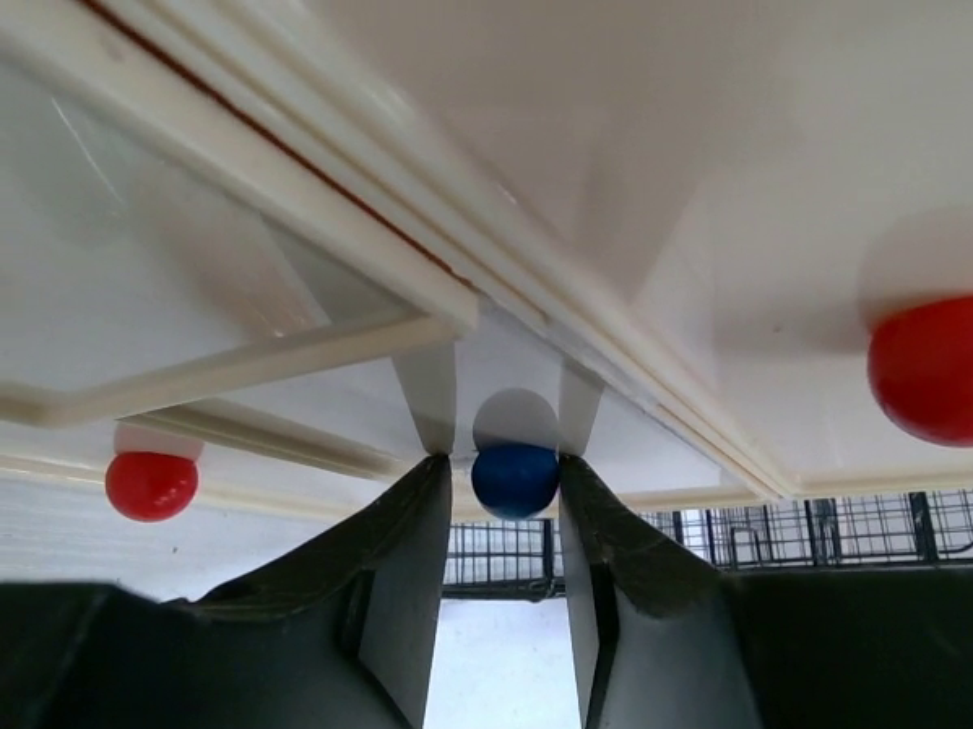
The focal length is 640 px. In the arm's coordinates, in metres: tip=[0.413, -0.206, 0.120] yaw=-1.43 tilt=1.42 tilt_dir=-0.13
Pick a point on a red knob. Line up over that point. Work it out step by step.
Red knob: pixel (954, 364)
Where the gripper would land: (499, 467)
Offset right in the picture ≈ -0.046 m (measured parallel to the ground, though from here the point appears right of the landing spot)
Offset up in the picture ≈ -0.011 m (measured parallel to the ground, though from here the point appears above the landing spot)
Picture right, in the arm's axes = (cos(yaw), sin(yaw)) = (cos(-1.43), sin(-1.43)) = (0.140, -0.990)
Picture up, in the arm's axes = (-sin(yaw), cos(yaw)) = (0.990, 0.140)
Move = offset right * picture right + offset up * picture up = -0.046 * (0.140, -0.990) + (-0.011) * (0.990, 0.140) = (-0.017, 0.044) m
Goal = tip + move = (0.413, -0.206) + (-0.017, 0.044) = (0.396, -0.162) m
Distance to move = sqrt((-0.017)^2 + 0.044^2) = 0.047 m
Lined up to begin with (within 0.02 m)? 0.047 >= 0.02, so no
